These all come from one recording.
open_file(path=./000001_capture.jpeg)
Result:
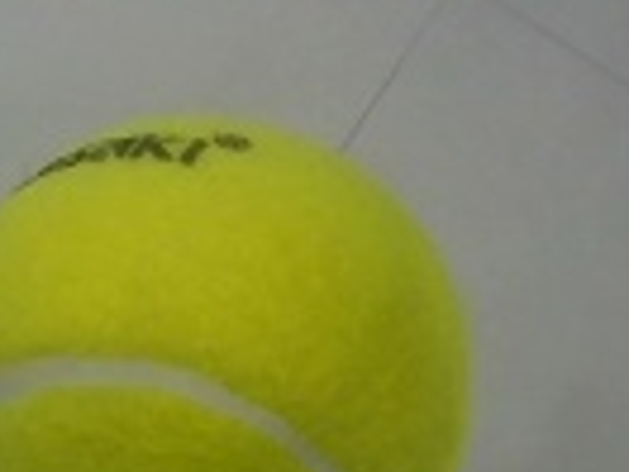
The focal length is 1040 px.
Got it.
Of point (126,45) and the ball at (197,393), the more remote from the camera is point (126,45).
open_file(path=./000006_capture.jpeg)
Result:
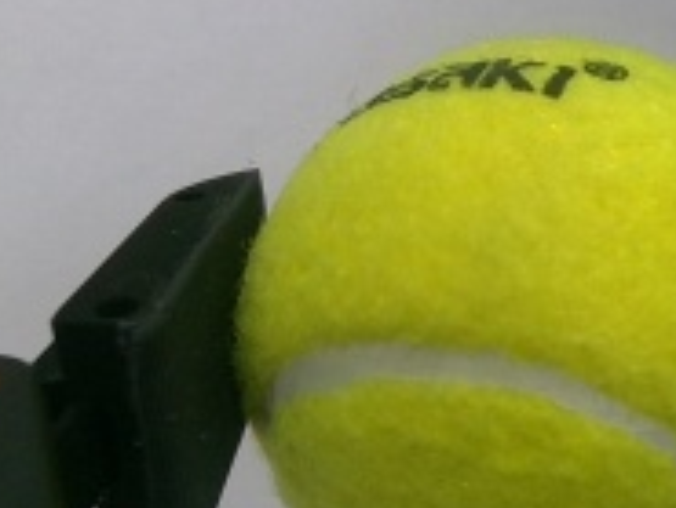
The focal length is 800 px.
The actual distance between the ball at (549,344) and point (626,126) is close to 2.4 cm.
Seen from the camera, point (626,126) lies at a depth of 7.4 cm.
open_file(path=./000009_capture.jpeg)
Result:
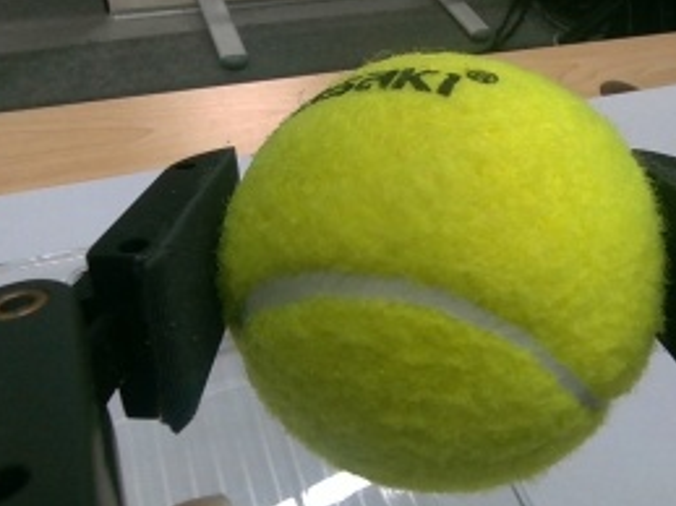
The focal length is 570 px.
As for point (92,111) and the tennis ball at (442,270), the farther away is point (92,111).
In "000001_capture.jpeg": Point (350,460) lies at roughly 10.5 cm from the camera.
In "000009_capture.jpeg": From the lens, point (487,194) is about 6.9 cm away.
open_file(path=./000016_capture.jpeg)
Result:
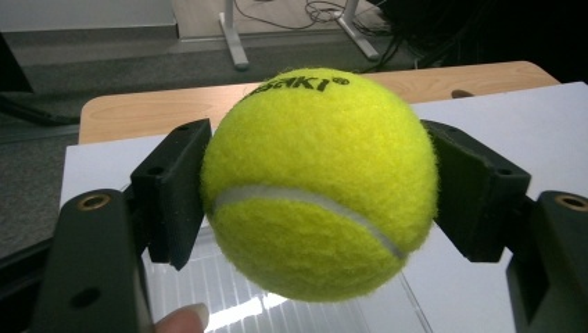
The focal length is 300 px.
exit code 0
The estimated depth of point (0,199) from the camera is 90.8 cm.
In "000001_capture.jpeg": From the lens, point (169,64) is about 18.5 cm away.
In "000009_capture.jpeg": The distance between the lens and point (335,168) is 7.7 cm.
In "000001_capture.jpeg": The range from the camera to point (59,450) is 10.0 cm.
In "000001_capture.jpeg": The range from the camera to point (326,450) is 10.4 cm.
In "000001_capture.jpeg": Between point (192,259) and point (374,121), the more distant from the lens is point (374,121).
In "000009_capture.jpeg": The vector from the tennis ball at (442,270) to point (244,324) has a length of 3.5 cm.
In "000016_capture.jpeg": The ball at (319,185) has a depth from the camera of 7.0 cm.
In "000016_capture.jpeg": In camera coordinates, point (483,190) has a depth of 7.8 cm.
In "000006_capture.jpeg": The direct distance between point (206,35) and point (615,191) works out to 29.5 cm.
